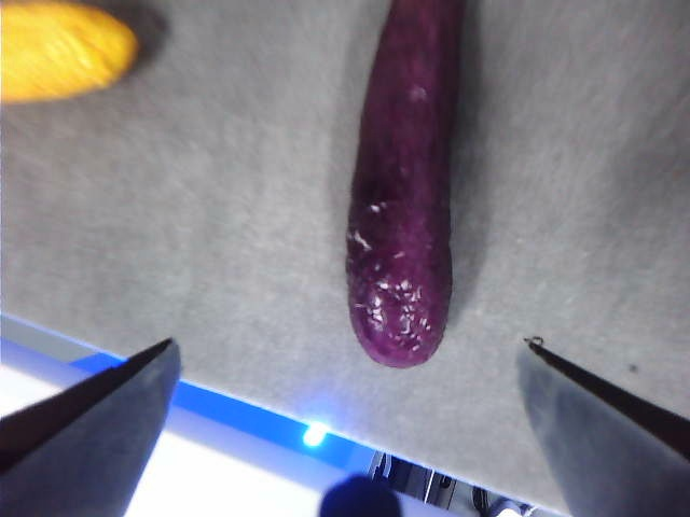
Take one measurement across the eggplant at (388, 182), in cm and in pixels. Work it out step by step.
Actual span ≈ 3.4 cm
Edge pixels: (353, 181), (448, 184)
Span in pixels = √((448 - 353)² + (184 - 181)²) = 95 px
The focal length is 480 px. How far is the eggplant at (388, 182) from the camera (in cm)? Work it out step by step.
Distance from the camera = focal length · actual span / span in pixels = 480 · 3.4 / 95 = 17.2 cm
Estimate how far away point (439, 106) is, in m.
0.166
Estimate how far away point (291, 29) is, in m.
0.207
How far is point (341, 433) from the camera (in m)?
0.233
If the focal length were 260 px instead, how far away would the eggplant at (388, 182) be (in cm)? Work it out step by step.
Distance from the camera = focal length · actual span / span in pixels = 260 · 3.4 / 95 = 9.3 cm
